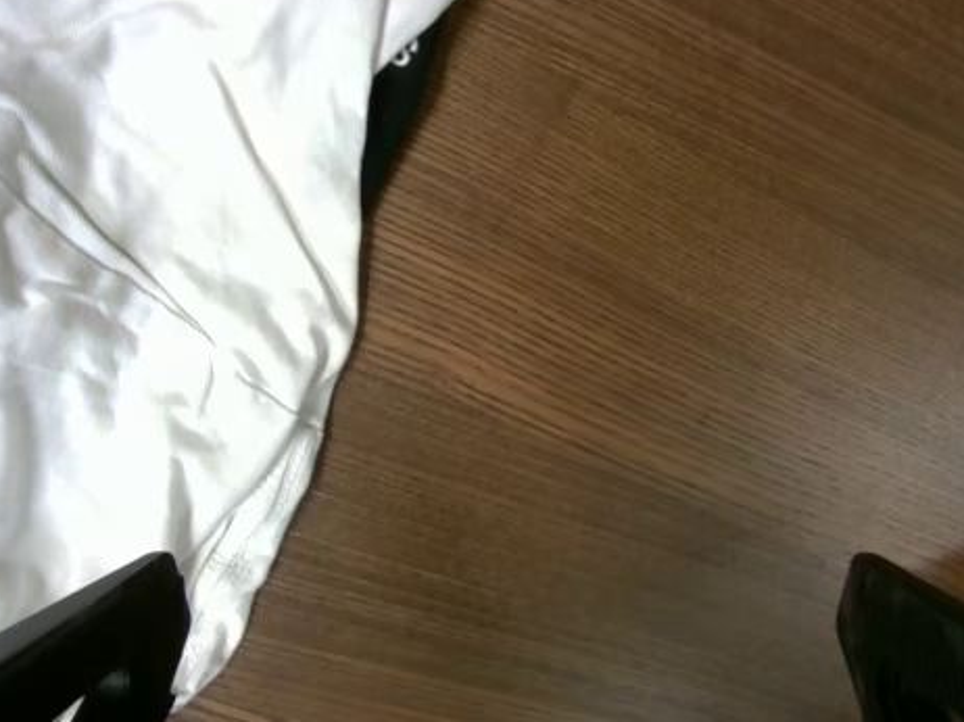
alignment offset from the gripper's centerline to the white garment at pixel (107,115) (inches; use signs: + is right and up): -4, 2
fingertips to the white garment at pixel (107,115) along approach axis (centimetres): 10
